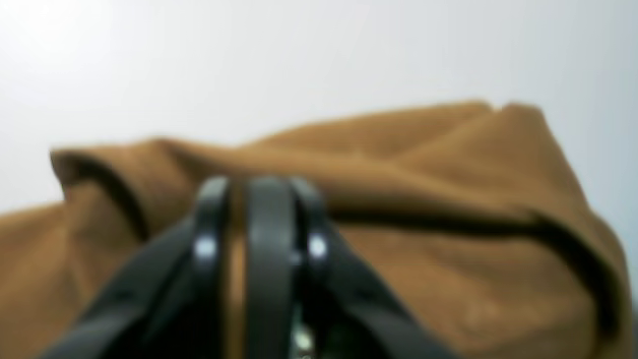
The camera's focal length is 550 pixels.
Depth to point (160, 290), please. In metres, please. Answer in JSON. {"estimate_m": 0.085}
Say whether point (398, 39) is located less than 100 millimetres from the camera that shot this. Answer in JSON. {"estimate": false}
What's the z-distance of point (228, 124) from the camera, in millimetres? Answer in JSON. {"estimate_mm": 204}
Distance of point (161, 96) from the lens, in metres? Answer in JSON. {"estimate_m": 0.196}
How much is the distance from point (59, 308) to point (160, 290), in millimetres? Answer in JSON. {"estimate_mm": 105}
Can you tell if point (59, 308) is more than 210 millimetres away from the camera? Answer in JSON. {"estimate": false}
